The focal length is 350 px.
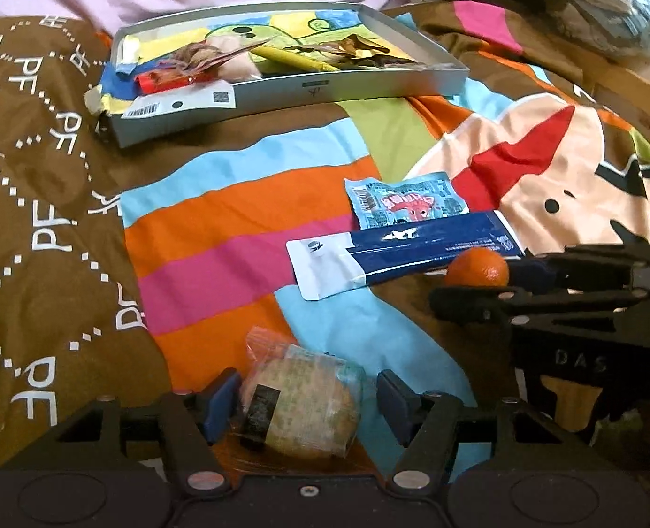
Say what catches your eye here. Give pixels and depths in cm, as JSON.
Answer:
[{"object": "grey tray", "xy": [352, 86], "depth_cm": 28.5}, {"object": "wrapped round cookie", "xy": [300, 410], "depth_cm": 12.1}]

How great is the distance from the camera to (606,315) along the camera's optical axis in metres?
0.093

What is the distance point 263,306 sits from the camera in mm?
190

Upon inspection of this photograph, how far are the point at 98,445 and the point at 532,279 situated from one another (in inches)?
8.00

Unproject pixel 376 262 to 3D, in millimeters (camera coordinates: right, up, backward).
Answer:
(31, 1, -214)

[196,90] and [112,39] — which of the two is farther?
[112,39]

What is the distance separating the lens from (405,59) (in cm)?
29.6

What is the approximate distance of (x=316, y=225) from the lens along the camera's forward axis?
0.761ft

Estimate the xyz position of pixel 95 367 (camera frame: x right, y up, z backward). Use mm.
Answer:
(-102, -44, -127)

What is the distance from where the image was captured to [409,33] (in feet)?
1.245

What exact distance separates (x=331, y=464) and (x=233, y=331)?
8.8 centimetres

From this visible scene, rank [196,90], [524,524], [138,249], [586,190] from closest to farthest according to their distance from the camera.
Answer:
1. [524,524]
2. [138,249]
3. [196,90]
4. [586,190]

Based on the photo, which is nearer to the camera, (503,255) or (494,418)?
(494,418)

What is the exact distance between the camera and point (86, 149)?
0.201 meters

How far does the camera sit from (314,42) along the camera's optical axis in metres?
0.381

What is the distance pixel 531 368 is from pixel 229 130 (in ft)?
0.848

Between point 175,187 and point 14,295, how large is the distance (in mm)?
130

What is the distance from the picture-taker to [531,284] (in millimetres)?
171
